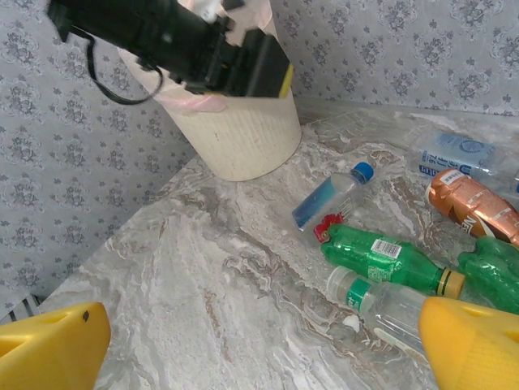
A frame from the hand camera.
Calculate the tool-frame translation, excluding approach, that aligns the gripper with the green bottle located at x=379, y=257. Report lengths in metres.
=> 0.137 metres to the right; 0.150 metres down
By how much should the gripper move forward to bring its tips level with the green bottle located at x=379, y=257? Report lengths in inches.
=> about 9.1 inches
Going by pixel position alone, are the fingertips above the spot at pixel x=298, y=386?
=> yes
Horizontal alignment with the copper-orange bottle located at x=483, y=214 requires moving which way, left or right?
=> right
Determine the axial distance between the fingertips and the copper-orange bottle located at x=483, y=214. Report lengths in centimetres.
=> about 24.8 centimetres
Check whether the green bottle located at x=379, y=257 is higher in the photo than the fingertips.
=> yes
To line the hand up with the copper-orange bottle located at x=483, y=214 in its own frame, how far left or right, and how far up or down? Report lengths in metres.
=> 0.258 metres to the right; 0.103 metres down
